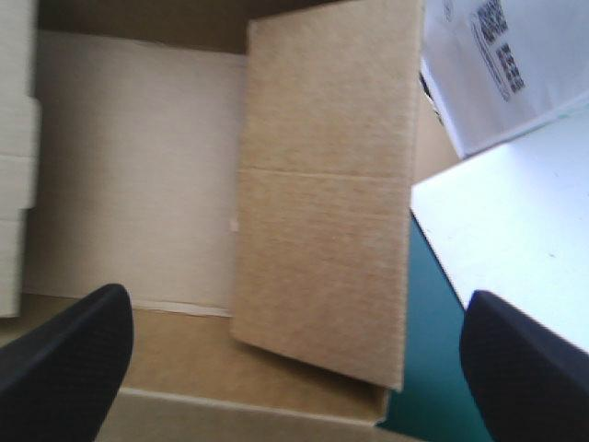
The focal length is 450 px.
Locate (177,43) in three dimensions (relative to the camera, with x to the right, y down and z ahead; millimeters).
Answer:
(-82, -110, 323)

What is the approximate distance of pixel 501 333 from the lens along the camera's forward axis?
0.335 feet

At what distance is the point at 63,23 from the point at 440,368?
370 millimetres

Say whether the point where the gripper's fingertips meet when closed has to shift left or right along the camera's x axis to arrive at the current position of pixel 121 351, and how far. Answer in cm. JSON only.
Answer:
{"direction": "left", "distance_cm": 4.4}

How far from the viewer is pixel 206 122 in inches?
12.56

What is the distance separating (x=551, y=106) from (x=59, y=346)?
1.060 ft

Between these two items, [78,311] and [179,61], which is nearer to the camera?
[78,311]

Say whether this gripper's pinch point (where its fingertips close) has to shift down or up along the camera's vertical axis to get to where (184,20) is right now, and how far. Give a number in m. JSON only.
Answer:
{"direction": "up", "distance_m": 0.146}

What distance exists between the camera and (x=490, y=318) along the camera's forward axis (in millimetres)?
107

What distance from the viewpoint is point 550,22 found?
0.29 m

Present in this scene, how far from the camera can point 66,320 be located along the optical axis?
9.6 cm

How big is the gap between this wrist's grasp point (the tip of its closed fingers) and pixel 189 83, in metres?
0.24

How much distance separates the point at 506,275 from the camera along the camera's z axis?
0.36 metres

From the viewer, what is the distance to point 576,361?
0.09 meters

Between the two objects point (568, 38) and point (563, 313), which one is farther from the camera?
point (563, 313)

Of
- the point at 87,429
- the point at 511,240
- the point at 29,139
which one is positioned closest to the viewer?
the point at 87,429

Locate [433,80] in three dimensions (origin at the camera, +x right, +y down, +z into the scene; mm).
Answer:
(116, -99, 378)

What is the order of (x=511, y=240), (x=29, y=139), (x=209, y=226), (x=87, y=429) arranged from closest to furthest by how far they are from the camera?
(x=87, y=429) → (x=29, y=139) → (x=209, y=226) → (x=511, y=240)

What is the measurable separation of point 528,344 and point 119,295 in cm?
9.2

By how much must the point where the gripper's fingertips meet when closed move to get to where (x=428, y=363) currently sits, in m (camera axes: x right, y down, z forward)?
(0.102, 0.093, 0.228)

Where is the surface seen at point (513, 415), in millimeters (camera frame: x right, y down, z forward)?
(47, 46, 98)

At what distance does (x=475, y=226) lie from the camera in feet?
1.19

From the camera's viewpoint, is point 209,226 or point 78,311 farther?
point 209,226

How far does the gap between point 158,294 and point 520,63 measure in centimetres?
29.3

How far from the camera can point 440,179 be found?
0.37 metres

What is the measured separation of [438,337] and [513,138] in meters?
0.17

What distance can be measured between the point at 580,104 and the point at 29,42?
0.34 m
